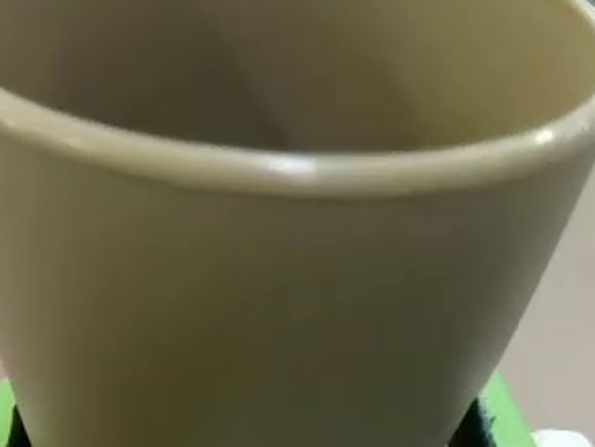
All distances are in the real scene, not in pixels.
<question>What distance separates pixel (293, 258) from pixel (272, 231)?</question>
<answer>0.3 centimeters.</answer>
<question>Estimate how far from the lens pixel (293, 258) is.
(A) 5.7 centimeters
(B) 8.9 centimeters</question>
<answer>(A) 5.7 centimeters</answer>
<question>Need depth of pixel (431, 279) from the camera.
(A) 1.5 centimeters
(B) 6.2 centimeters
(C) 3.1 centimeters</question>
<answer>(B) 6.2 centimeters</answer>
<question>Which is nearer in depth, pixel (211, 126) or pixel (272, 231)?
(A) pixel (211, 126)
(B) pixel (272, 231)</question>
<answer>(B) pixel (272, 231)</answer>
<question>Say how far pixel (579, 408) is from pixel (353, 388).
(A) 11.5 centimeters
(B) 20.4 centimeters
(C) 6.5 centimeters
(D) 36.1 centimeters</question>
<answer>(B) 20.4 centimeters</answer>
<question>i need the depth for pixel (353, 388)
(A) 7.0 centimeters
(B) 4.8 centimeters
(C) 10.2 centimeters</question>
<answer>(A) 7.0 centimeters</answer>
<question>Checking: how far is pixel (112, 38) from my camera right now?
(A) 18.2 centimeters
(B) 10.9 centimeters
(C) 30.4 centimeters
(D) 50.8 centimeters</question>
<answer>(B) 10.9 centimeters</answer>
